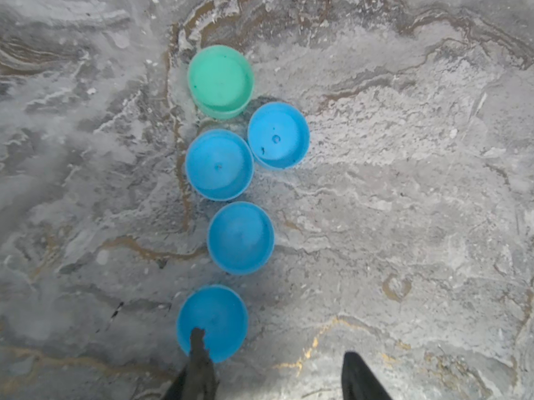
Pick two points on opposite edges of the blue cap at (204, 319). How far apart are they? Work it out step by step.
Physical size ≈ 2.6 cm
Endpoints: (179, 312), (246, 332)
Size in pixels = sqrt((246 - 179)^2 + (332 - 312)^2) = 70 px
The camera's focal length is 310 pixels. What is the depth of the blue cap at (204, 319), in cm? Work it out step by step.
Depth = focal length * physical size / size in pixels = 310 * 2.6 / 70 = 11.5 cm
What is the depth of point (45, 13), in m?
0.117
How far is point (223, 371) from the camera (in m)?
0.120
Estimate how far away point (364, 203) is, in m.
0.140
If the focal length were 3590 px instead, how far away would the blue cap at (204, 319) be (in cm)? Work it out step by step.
Depth = focal length * physical size / size in pixels = 3590 * 2.6 / 70 = 133.3 cm
